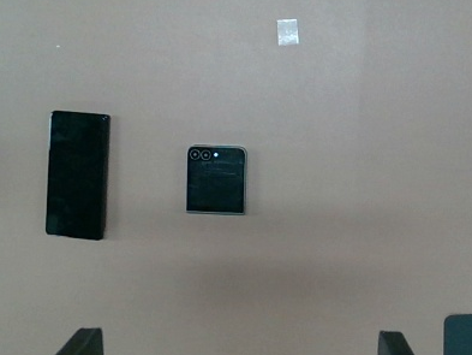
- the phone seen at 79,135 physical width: 0.07 m
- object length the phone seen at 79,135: 0.16 m
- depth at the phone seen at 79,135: 0.57 m
